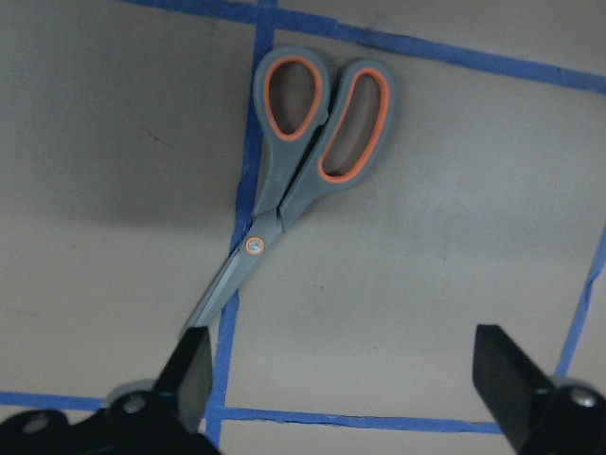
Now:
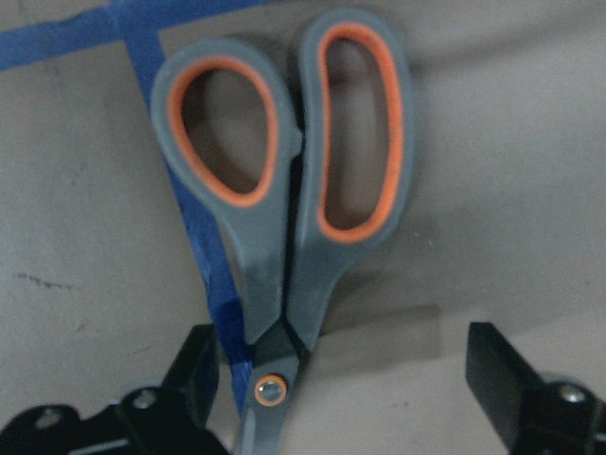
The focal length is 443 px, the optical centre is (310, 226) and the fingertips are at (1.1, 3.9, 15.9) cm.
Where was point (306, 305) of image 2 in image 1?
[293, 205]
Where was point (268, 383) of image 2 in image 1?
[255, 241]
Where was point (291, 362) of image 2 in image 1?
[271, 233]
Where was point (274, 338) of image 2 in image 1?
[268, 216]
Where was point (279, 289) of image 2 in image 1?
[282, 191]
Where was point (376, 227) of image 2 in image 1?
[345, 180]
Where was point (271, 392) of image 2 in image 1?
[254, 247]
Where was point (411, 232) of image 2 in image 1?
[362, 192]
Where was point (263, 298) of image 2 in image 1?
[273, 192]
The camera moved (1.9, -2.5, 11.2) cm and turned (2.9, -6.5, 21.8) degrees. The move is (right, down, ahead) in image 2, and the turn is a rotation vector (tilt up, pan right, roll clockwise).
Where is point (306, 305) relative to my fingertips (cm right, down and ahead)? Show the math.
Same point in image 1: (293, 205)
Lens distortion: small
Without the rotation = (293, 205) rotated by (-2.9, 6.5, -21.8) degrees = (340, 225)
Shift in y = 225 - 305 = -80 px
Pixels from centre = 225 - 226 = -1 px
Depth = (focal length * move down - pixels from centre * move ahead) / shift = (443 * (-2.5) - (-1) * 11.2) / (-80) = (-1107.5 - (-11.2)) / (-80) = -1096.3 / (-80) = 13.7 cm
Right of the camera = (x - centre x) * depth / focal length = (306 - 310) * 13.7 / 443 = -0.1 cm
Down from the camera = (y - centre y) * depth / focal length = (305 - 226) * 13.7 / 443 = 2.4 cm
Offset = (right, down, depth) - fingertips = (-0.1, 2.4, 13.7) - (1.1, 3.9, 15.9) = (-1.2, -1.5, -2.2) cm
If I closed now, would that point be between the fingertips? no
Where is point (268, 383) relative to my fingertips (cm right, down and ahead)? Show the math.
Same point in image 1: (255, 241)
Lens distortion: small
Without the rotation = (255, 241) rotated by (-2.9, 6.5, -21.8) degrees = (318, 273)
Shift in y = 273 - 383 = -110 px
Pixels from centre = 273 - 226 = 47 px
Depth = (focal length * move down - pixels from centre * move ahead) / shift = (443 * (-2.5) - 47 * 11.2) / (-110) = (-1107.5 - 526.4) / (-110) = -1633.9 / (-110) = 14.9 cm
Right of the camera = (x - centre x) * depth / focal length = (268 - 310) * 14.9 / 443 = -1.4 cm
Down from the camera = (y - centre y) * depth / focal length = (383 - 226) * 14.9 / 443 = 5.3 cm
Offset = (right, down, depth) - fingertips = (-1.4, 5.3, 14.9) - (1.1, 3.9, 15.9) = (-2.5, 1.4, -1.0) cm
If I closed now, would that point be between the fingertips? maybe
